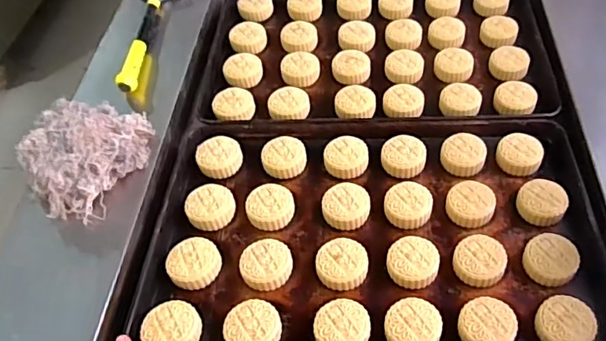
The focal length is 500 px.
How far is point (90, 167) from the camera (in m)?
0.71
